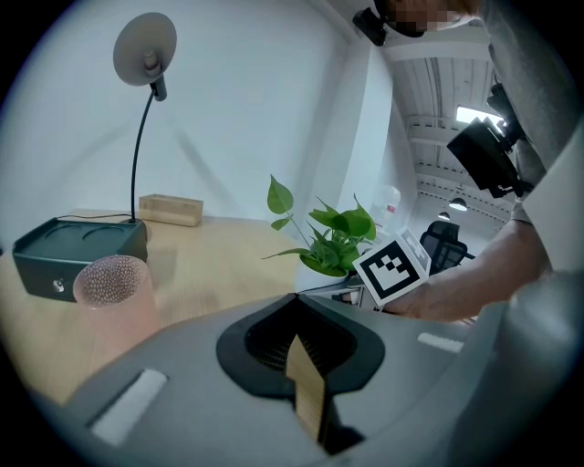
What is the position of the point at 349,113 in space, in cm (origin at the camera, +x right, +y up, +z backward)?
(36.5, 75.4, -69.0)

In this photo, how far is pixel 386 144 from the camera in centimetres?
143.8

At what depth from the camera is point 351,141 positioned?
702 millimetres

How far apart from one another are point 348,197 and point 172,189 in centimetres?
92.7

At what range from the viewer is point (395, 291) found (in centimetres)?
12.0

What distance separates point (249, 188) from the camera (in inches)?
26.37

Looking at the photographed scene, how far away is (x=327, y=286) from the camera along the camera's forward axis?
0.193 meters

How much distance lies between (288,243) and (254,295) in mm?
313

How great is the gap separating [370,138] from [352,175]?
35.3 centimetres

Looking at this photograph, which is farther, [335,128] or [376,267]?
[335,128]

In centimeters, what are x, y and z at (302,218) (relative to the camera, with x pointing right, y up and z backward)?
(6.6, 8.5, -96.2)

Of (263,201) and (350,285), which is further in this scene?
(263,201)

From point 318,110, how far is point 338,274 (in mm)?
998

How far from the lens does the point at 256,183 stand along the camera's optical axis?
2.245 ft

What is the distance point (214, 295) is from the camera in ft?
0.661

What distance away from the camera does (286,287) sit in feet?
0.911

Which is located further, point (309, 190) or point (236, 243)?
point (309, 190)

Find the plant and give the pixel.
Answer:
(332,241)
